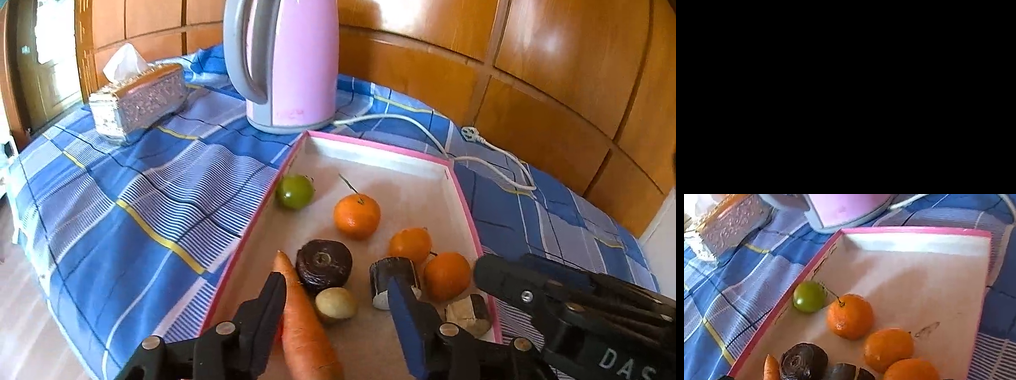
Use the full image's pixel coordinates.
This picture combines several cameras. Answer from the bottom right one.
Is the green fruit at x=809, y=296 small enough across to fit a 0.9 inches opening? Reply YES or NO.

NO

